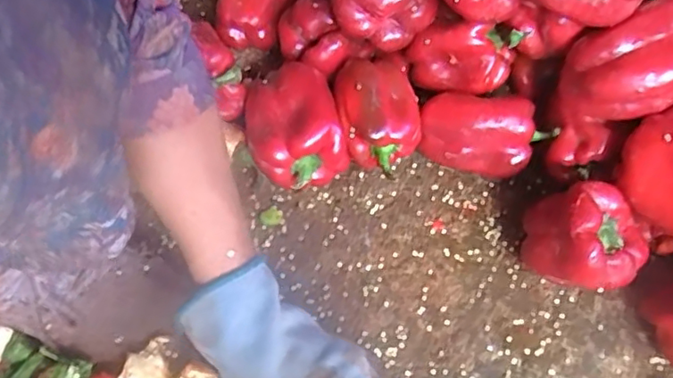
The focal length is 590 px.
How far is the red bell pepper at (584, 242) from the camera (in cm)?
42.9
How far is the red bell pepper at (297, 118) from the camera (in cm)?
47.9
